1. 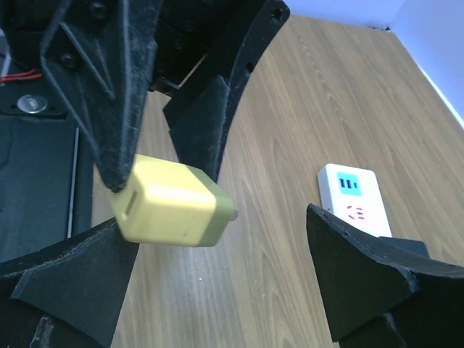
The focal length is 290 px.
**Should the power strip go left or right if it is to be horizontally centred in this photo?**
left

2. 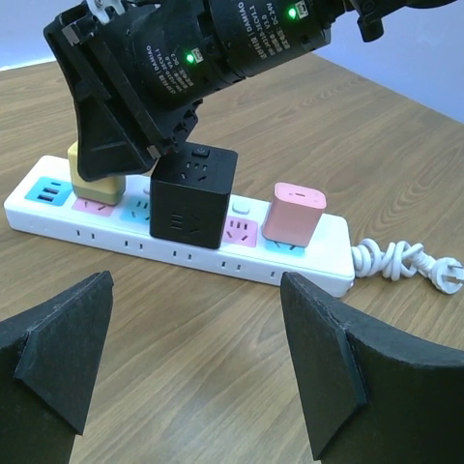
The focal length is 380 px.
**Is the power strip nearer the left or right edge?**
left

